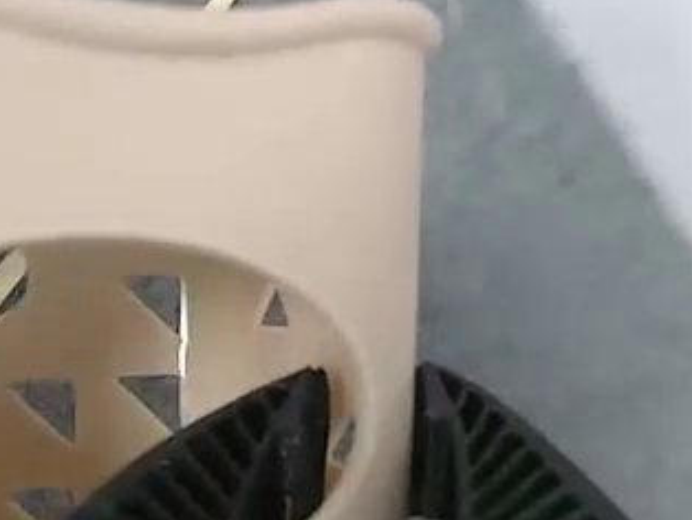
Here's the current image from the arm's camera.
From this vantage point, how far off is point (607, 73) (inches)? Point (607, 73) has a depth from the camera of 13.5 inches.
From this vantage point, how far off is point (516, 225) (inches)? Point (516, 225) has a depth from the camera of 12.4 inches.
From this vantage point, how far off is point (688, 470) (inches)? Point (688, 470) has a depth from the camera of 12.7 inches.
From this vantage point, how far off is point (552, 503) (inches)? Point (552, 503) has a depth from the camera of 4.1 inches.
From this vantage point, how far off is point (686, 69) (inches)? Point (686, 69) has a depth from the camera of 13.2 inches.
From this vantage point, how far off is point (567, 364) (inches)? Point (567, 364) has a depth from the camera of 12.3 inches.
